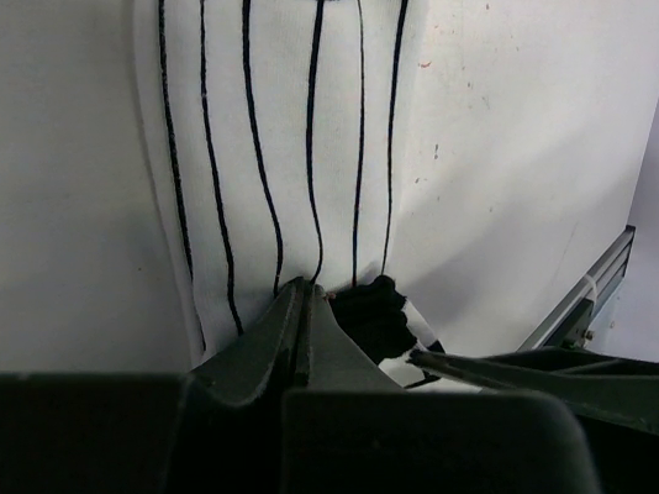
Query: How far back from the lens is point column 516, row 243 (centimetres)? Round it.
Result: 28 cm
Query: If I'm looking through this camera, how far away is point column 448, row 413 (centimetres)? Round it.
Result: 3 cm
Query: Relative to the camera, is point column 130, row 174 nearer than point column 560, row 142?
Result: yes
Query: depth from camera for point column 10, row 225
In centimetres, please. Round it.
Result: 8 cm
